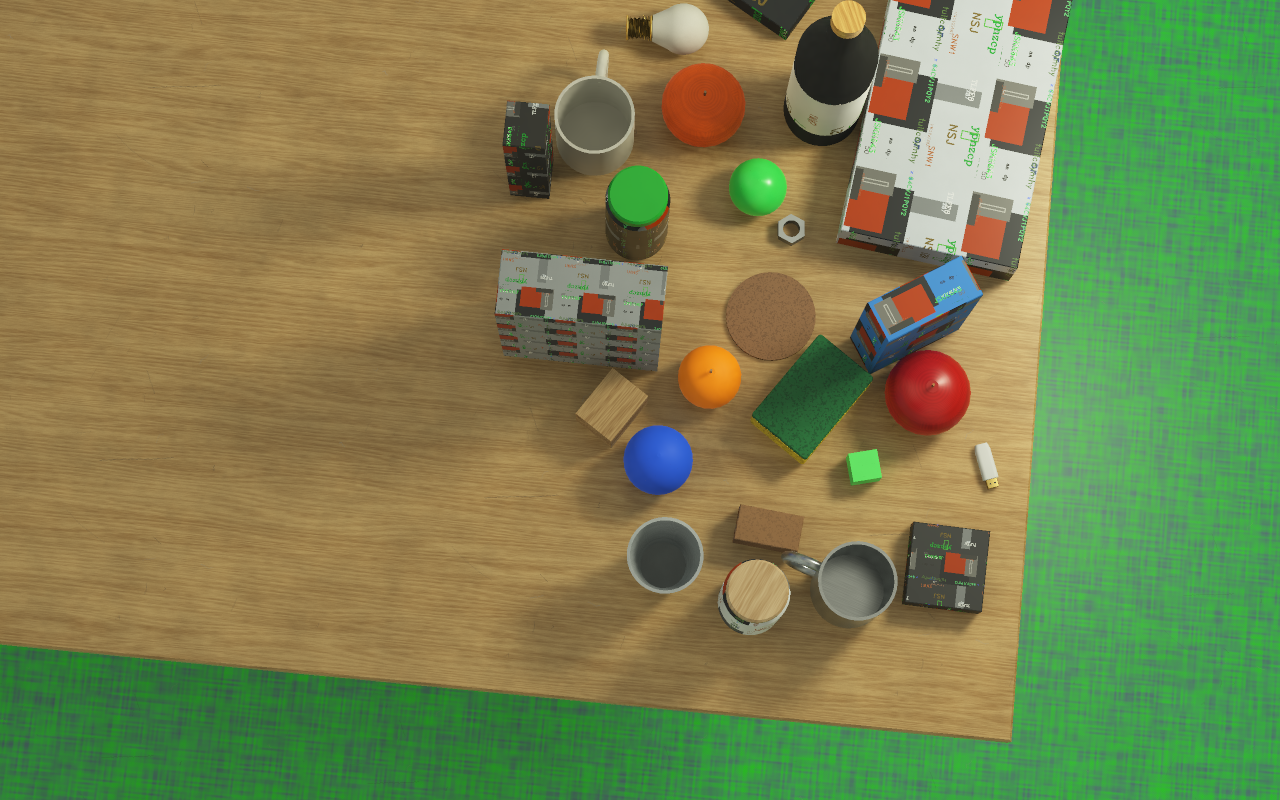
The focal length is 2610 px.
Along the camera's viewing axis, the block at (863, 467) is 2.51 metres out.
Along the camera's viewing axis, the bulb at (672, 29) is 2.56 metres out.
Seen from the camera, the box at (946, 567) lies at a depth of 2.49 metres.
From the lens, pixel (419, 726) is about 3.35 metres away.
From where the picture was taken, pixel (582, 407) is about 2.50 metres away.
